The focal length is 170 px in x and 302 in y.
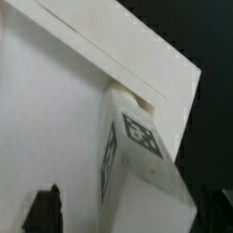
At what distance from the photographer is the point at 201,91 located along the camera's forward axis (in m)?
0.156

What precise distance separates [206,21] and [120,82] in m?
0.086

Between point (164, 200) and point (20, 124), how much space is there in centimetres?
13.1

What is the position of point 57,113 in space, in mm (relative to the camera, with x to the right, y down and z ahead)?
(-52, -1, 148)

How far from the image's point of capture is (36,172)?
6.11 inches

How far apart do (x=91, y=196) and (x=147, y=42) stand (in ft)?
0.325

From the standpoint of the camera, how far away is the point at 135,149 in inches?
3.08

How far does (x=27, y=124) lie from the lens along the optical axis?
147mm

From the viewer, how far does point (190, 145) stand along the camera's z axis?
0.540 ft

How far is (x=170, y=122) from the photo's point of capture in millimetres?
130

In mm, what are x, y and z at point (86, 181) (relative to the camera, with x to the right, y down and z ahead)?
(-29, 35, 161)

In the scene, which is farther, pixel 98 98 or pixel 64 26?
pixel 98 98

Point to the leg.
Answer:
(135, 146)

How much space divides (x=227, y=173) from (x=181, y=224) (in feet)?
0.454

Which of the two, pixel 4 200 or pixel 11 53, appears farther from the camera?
pixel 4 200

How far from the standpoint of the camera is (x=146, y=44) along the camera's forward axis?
119mm

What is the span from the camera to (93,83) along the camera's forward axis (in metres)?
0.146

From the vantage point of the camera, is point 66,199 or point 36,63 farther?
point 66,199
